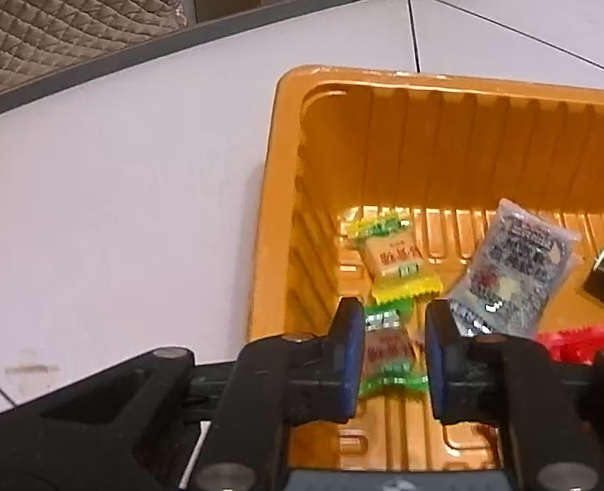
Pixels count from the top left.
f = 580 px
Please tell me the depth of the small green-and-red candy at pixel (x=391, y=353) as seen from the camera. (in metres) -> ~0.231 m
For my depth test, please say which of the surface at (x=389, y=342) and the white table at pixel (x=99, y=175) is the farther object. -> The white table at pixel (x=99, y=175)
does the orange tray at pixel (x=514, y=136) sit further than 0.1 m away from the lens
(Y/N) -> Y
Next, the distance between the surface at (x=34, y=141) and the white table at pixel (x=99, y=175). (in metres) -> ~0.055 m
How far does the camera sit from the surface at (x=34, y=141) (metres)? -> ~0.318 m
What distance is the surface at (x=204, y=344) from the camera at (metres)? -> ~0.253 m
